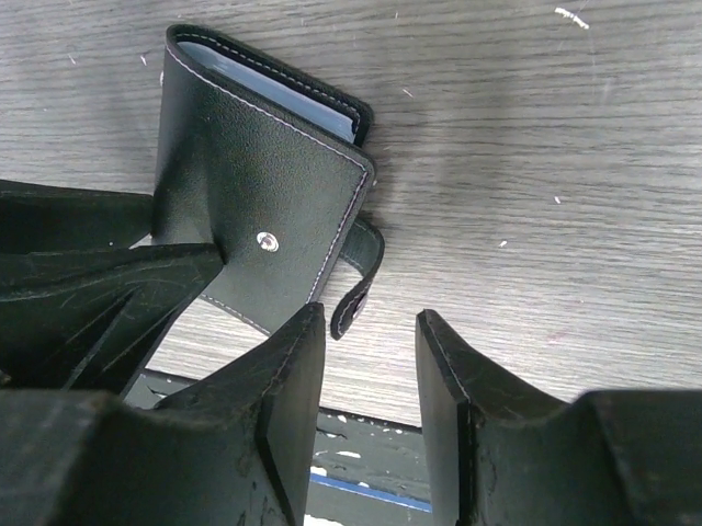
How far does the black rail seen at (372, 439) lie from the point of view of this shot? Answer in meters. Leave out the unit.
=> 0.250
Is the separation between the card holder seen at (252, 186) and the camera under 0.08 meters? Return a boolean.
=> false
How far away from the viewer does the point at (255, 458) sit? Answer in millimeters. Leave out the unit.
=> 70
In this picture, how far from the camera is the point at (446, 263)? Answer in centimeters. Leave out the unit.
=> 17.4
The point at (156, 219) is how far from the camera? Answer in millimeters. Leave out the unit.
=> 200
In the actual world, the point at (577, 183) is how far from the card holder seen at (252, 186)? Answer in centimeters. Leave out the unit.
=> 10.5
